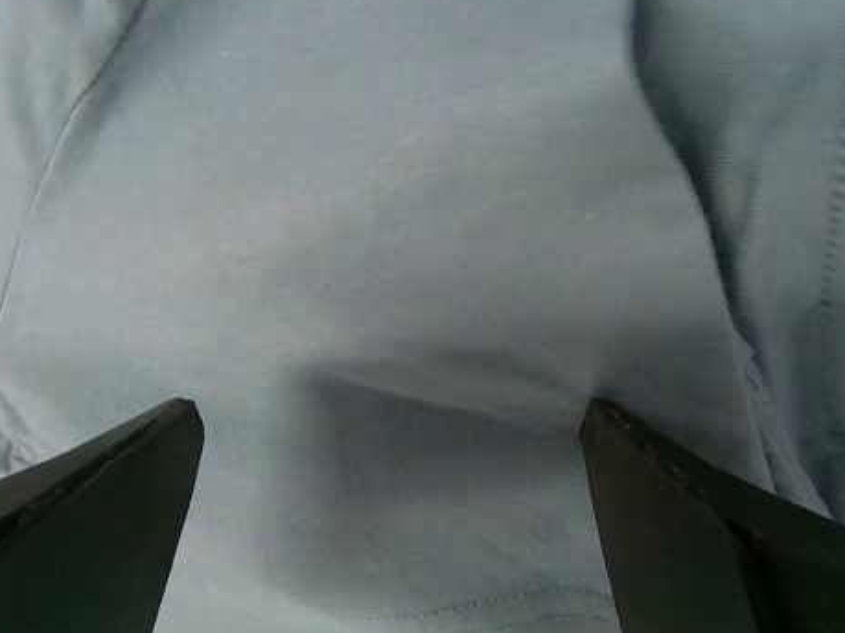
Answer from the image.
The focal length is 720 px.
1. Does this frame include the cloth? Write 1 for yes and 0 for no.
1
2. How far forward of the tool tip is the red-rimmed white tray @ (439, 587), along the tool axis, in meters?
No red-rimmed white tray in this image
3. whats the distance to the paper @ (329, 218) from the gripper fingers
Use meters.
Not in view
